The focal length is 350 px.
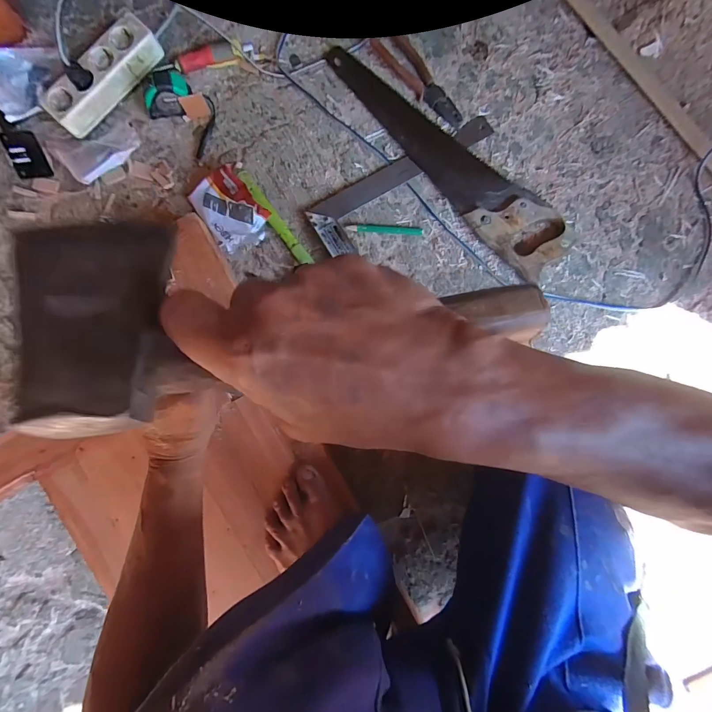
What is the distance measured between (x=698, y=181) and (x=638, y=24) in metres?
0.278

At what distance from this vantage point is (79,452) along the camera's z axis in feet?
1.521

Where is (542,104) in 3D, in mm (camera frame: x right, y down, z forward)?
(318, -429, 599)

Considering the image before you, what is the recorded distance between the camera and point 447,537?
566 millimetres

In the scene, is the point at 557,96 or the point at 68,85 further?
the point at 557,96

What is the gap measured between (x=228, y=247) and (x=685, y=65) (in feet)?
2.673

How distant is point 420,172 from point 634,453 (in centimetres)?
55.5

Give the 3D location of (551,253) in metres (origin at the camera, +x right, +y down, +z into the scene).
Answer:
(0.319, -0.166, 0.571)

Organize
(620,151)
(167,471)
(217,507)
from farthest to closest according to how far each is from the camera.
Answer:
(620,151)
(217,507)
(167,471)

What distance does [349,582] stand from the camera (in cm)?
29.3

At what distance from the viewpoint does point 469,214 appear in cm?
58.0

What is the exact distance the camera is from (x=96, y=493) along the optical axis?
463mm

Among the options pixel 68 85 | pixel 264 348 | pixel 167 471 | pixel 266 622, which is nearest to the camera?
pixel 264 348

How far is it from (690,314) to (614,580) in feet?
1.537

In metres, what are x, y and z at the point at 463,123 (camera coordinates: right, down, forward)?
(0.183, -0.395, 0.595)

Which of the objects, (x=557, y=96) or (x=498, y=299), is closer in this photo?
(x=498, y=299)

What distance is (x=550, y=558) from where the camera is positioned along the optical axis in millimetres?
348

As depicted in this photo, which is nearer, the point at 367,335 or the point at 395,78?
the point at 367,335

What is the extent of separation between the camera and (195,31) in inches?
23.12

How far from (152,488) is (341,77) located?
0.675m

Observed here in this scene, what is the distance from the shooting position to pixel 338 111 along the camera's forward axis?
594 mm

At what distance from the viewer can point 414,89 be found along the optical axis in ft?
1.932

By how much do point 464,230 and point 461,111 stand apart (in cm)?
20.7
